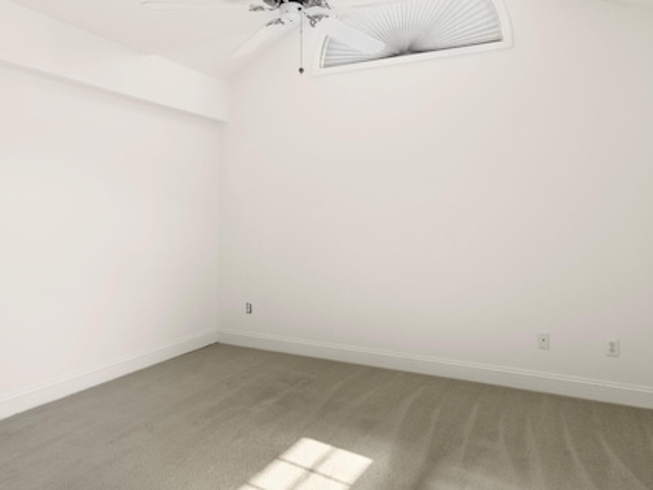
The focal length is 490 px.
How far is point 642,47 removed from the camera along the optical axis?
3.46 meters

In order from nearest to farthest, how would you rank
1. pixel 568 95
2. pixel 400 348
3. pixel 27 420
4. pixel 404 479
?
pixel 404 479 → pixel 27 420 → pixel 568 95 → pixel 400 348

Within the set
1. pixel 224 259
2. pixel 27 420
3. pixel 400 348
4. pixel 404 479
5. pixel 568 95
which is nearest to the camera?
pixel 404 479

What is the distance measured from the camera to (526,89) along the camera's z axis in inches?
150

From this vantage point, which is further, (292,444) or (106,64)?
(106,64)

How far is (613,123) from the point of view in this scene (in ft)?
11.7

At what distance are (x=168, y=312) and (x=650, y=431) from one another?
12.2 feet

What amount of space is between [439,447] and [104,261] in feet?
9.17

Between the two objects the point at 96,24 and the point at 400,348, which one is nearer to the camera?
the point at 96,24

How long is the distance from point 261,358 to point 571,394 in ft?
8.22

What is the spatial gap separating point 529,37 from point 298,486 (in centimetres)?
345

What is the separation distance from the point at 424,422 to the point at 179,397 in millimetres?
1711

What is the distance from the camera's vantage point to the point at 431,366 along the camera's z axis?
4204 millimetres

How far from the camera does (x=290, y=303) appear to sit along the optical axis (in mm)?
4802

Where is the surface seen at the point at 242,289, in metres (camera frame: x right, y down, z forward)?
(-0.87, 0.45, 5.05)

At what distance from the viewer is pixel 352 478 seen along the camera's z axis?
2551 millimetres

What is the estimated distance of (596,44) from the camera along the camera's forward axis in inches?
140

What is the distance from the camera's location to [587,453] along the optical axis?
2893 millimetres

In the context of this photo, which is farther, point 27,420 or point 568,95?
point 568,95

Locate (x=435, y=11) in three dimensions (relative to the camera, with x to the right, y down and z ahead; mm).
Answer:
(880, -1923, 4063)

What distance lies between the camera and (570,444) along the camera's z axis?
9.87ft

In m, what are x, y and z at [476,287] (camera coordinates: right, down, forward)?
(1.18, 0.33, 4.05)

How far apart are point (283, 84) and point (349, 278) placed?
197cm
